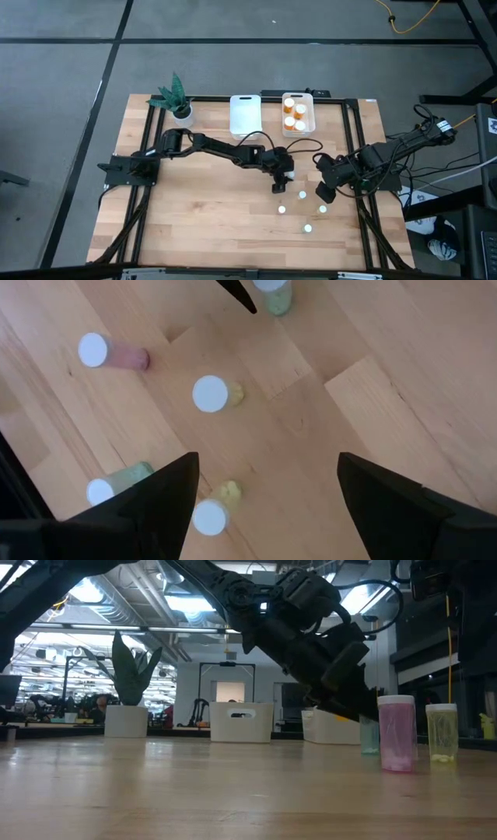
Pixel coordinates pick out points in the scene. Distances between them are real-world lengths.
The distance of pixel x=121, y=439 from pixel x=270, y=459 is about 15.7cm.
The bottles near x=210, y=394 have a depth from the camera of 18.4cm.
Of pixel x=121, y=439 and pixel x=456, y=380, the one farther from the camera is pixel x=121, y=439.
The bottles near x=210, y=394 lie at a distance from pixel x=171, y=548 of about 12.1cm.
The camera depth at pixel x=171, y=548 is 7.7cm.
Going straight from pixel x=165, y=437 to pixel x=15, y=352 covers 20.3cm.
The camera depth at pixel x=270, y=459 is 24.1cm.
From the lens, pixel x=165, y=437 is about 26.1cm away.
